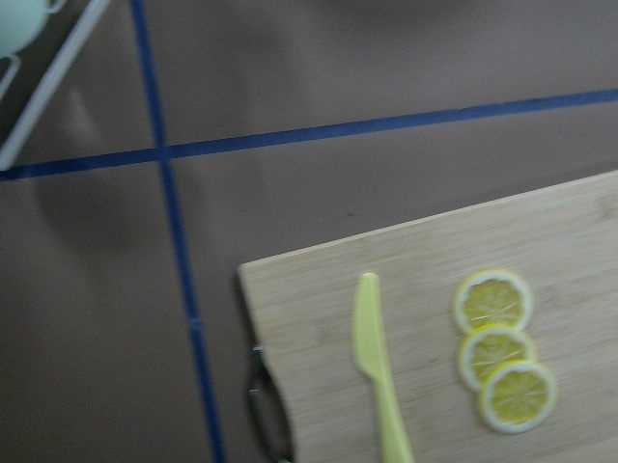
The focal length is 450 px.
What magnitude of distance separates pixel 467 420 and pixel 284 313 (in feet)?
0.53

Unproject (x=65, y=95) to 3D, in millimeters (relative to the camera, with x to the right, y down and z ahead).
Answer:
(-185, -105, 340)

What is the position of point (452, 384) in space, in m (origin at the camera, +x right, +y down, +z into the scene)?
(0.109, 0.114, 0.342)

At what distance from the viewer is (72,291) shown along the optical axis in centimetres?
34.5

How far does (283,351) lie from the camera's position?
1.106 ft

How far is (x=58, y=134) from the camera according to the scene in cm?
34.1

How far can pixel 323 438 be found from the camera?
34.0cm

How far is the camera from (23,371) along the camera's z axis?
0.34 metres

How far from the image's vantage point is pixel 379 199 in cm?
35.2

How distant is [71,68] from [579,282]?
1.385 ft

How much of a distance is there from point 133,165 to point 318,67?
0.16 metres

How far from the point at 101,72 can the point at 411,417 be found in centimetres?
35.2

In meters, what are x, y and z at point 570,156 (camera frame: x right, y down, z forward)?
(0.207, -0.062, 0.356)

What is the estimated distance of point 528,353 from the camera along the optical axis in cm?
34.1

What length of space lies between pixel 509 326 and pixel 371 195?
145 millimetres

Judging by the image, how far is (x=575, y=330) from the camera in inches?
13.65

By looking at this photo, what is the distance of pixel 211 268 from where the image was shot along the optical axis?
348mm
